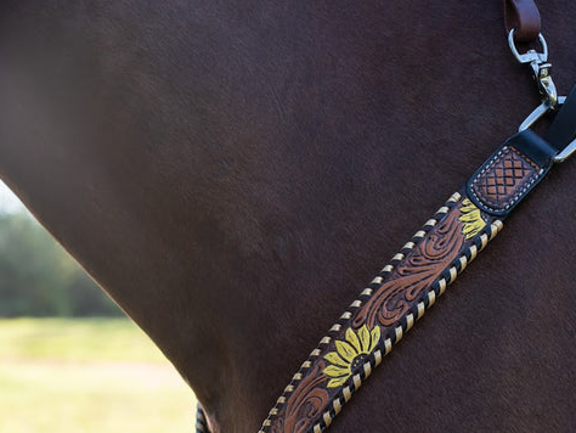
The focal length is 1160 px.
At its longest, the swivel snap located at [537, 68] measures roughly 77 mm.
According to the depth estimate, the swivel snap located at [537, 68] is 1010 mm from the camera.
